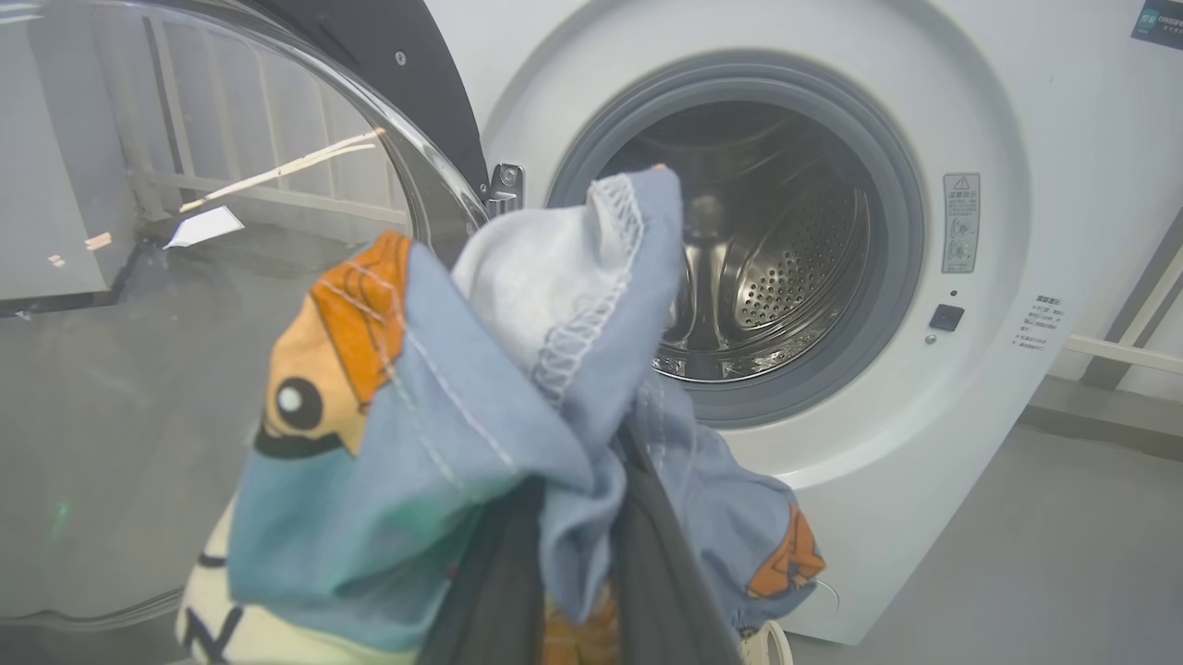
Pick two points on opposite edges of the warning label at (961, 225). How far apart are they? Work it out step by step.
True size: about 7.7 cm
Opposite edges: (961, 273), (962, 174)
Size in the image = sqrt((962 - 961)^2 + (273 - 174)^2) = 99 px
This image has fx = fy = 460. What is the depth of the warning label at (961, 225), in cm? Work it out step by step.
Depth = focal length * true size / size in the image = 460 * 7.7 / 99 = 35.8 cm
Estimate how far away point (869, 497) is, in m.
0.437
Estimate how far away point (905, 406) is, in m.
0.407
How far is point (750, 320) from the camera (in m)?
0.440
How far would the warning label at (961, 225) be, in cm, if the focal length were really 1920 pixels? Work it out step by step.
Depth = focal length * true size / size in the image = 1920 * 7.7 / 99 = 149.3 cm
